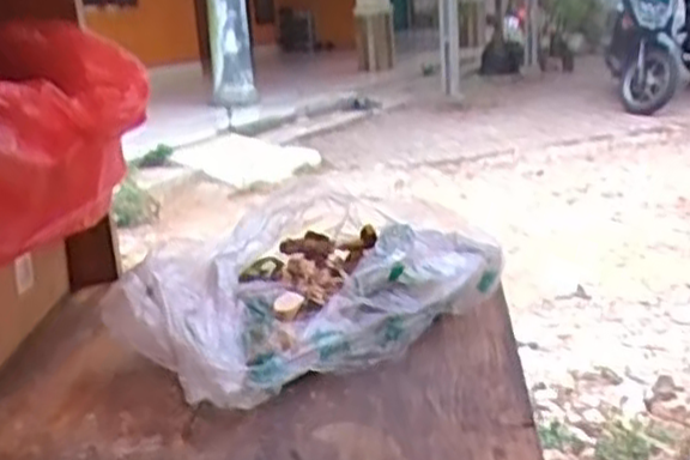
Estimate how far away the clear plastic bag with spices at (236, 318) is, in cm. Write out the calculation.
Opposite edges: (148, 358), (457, 215)
Actual size ≈ 28.3 cm
Size in the image = √((457 − 148)² + (358 − 215)²) = 340 px
Focal length ≈ 880 px
Depth = focal length × actual size ÷ size in the image = 880 × 28.3 ÷ 340 = 73.2 cm
